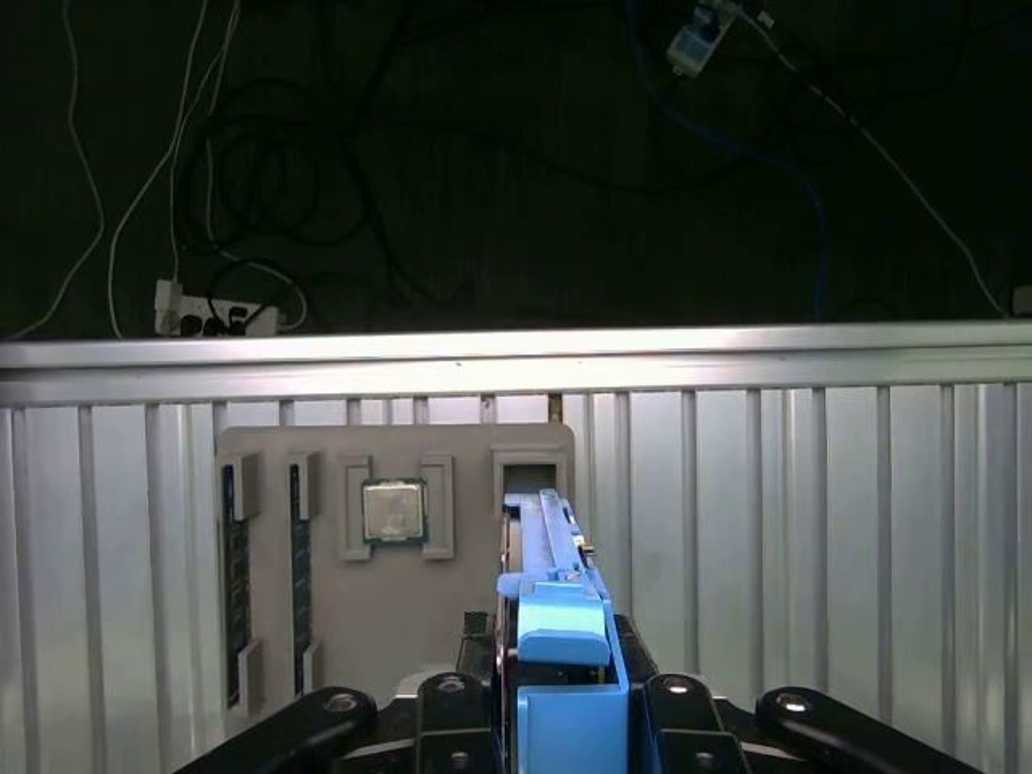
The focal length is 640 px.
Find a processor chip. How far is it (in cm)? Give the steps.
Position in the image: (392, 503)
Edge pixels: (394, 479), (394, 542)
Size in pixels = 542 − 479 = 63 px
Real size ≈ 3.6 cm
Depth = focal length × real size ÷ size in pixels = 640 × 3.6 ÷ 63 = 36.6 cm
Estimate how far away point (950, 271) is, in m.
1.257
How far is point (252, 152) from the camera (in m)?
1.207
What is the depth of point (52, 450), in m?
0.375
